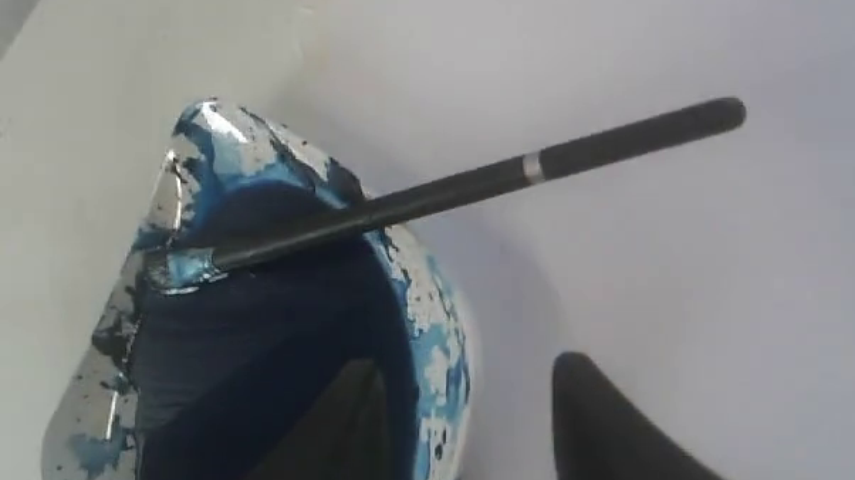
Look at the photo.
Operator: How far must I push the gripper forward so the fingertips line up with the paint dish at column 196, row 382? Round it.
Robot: 8 in
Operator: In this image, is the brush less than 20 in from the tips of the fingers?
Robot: yes
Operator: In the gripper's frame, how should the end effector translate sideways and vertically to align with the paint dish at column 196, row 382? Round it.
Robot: left: 5 in, down: 5 in
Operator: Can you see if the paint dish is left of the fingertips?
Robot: yes
